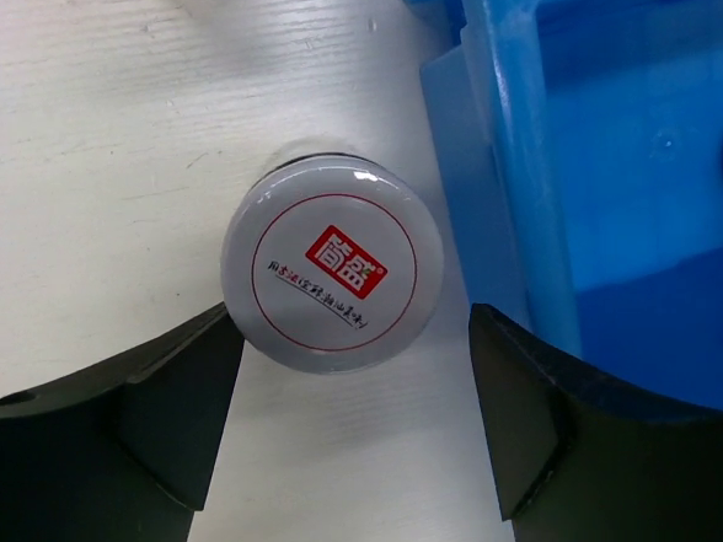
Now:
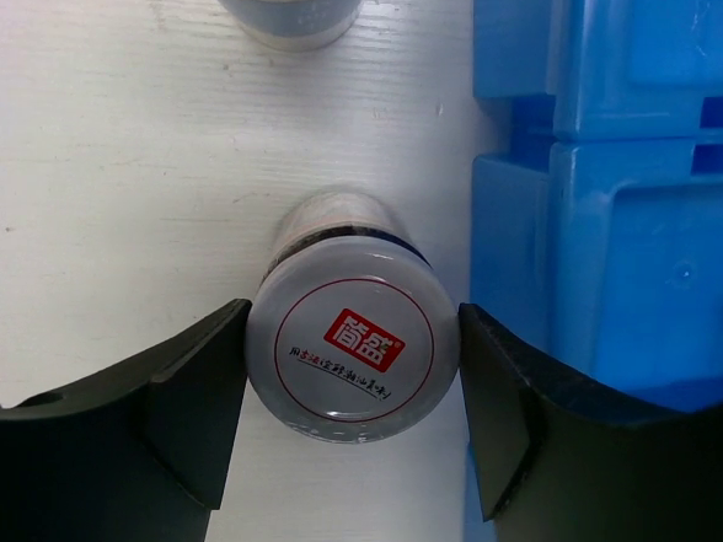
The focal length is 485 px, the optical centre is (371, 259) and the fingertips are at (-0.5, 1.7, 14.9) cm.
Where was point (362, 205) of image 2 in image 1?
[320, 144]
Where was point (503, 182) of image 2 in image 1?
[445, 73]
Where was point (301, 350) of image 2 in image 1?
[280, 266]
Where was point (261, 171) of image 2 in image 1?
[208, 130]
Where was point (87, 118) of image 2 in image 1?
[20, 112]
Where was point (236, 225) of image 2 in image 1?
[198, 191]
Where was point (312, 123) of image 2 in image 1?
[248, 68]
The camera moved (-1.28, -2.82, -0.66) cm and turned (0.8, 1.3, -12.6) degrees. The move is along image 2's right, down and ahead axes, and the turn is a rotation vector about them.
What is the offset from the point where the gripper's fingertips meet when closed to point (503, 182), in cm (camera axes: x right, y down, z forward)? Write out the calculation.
In image 1: (445, 73)
Lens distortion: small
With the camera's turn undone = (445, 73) rotated by (-0.8, -1.3, 12.6) degrees = (471, 101)
Parallax in y = 101 − 182 = -81 px
Pixels from centre = 101 − 259 = -158 px
Depth = (focal length × move down − pixels from centre × move ahead) / parallax = (485 × (-2.82) − (-158) × (-0.66)) / (-81) = (-1367.7 − 104.28) / (-81) = -1471.98 / (-81) = 18.2 cm
Right of the camera = (x − centre x) × depth / focal length = (503 − 371) × 18.2 / 485 = 5.0 cm
Down from the camera = (y − centre y) × depth / focal length = (182 − 259) × 18.2 / 485 = -2.9 cm
From the fingertips = (right, down, depth) − fingertips = (5.0, -2.9, 18.2) − (-0.5, 1.7, 14.9) = (5.5, -4.6, 3.3) cm
Between the fingers? no
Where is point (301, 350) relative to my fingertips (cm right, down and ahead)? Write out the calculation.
In image 1: (280, 266)
Lens distortion: small
With the camera's turn undone = (280, 266) rotated by (-0.8, -1.3, 12.6) degrees = (269, 251)
Parallax in y = 251 − 350 = -99 px
Pixels from centre = 251 − 259 = -8 px
Depth = (focal length × move down − pixels from centre × move ahead) / parallax = (485 × (-2.82) − (-8) × (-0.66)) / (-99) = (-1367.7 − 5.28) / (-99) = -1372.98 / (-99) = 13.9 cm
Right of the camera = (x − centre x) × depth / focal length = (301 − 371) × 13.9 / 485 = -2.0 cm
Down from the camera = (y − centre y) × depth / focal length = (350 − 259) × 13.9 / 485 = 2.6 cm
From the fingertips = (right, down, depth) − fingertips = (-2.0, 2.6, 13.9) − (-0.5, 1.7, 14.9) = (-1.5, 0.9, -1.0) cm
Between the fingers? yes
